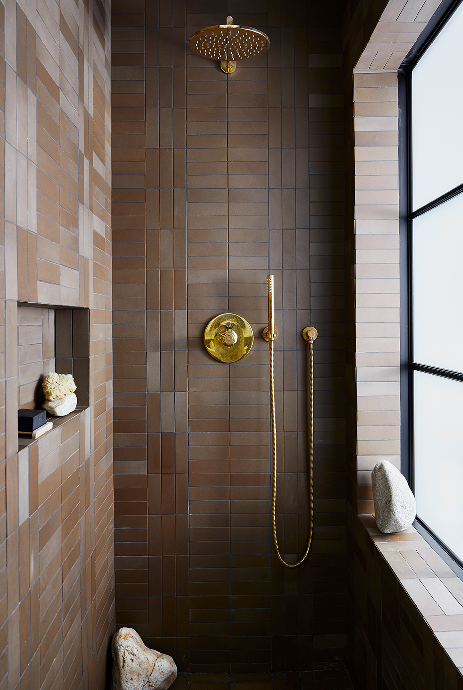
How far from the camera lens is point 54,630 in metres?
1.17

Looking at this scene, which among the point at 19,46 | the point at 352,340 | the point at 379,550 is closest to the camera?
the point at 19,46

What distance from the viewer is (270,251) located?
181 cm

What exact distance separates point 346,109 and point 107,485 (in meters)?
1.80

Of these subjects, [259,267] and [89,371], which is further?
[259,267]

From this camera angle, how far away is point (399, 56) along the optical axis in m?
1.54

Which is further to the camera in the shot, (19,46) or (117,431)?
(117,431)

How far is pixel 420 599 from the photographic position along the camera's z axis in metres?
1.15

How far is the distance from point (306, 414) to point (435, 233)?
86 centimetres

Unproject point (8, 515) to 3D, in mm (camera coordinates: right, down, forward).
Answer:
(-476, 364, 917)

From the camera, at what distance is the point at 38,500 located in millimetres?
1077

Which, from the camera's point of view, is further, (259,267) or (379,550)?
(259,267)

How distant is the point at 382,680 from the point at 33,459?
1343 millimetres

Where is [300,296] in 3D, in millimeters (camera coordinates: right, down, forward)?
(294, -204, 1824)

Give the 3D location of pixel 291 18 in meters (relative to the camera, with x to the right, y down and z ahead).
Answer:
(0.25, -1.35, 1.78)

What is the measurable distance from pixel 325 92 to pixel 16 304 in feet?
5.08

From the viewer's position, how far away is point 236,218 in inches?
71.2

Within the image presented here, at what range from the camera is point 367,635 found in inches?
62.3

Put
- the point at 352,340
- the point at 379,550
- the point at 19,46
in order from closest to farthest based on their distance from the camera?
1. the point at 19,46
2. the point at 379,550
3. the point at 352,340

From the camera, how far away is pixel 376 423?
1.65 meters

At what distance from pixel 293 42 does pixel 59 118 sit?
112cm

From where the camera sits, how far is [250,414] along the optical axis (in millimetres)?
1820

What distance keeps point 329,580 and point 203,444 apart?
0.79m
